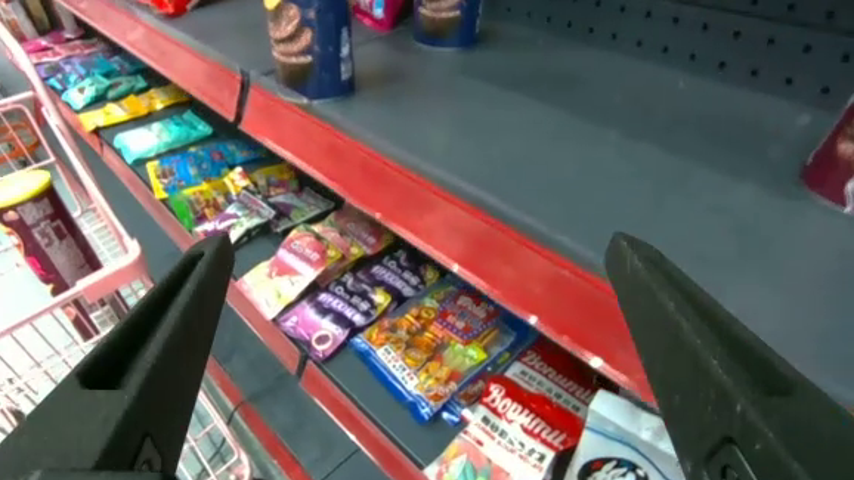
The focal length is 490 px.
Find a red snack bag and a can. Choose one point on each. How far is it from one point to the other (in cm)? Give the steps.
Red snack bag: pixel (491, 467), depth ≈ 56.1 cm
Can: pixel (308, 22), depth ≈ 31.6 cm
Difference across the image ≈ 42.9 cm
Depth difference = 56.1 − 31.6 = 24.5 cm
Straight-line distance = √(difference across the image² + depth difference²) = √(42.9² + 24.5²) = 49.4 cm
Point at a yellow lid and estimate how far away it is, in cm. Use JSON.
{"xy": [18, 186], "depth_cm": 48.8}
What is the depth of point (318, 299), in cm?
77.0
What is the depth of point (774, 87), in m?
0.394
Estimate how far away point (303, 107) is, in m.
0.359
